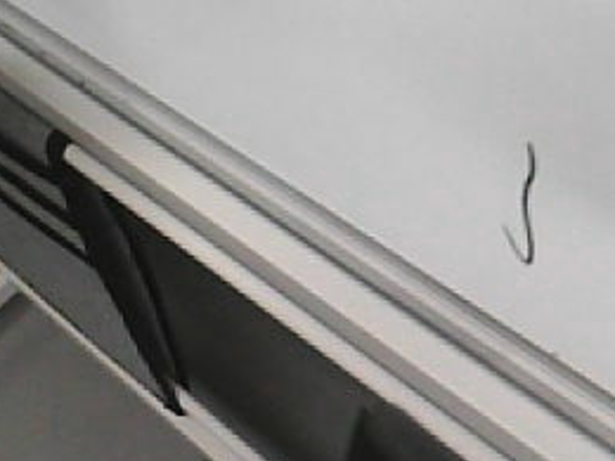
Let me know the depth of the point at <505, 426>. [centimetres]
Somewhere near 37.6 centimetres.
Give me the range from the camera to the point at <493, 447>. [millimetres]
Estimated at 429 millimetres.
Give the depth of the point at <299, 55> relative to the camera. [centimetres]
The depth is 30.4 centimetres.
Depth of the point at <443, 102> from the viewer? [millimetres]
Around 275 millimetres.
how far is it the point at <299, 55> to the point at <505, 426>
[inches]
Roughly 5.6 inches in a straight line.
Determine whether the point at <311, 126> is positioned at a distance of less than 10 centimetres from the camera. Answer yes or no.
No
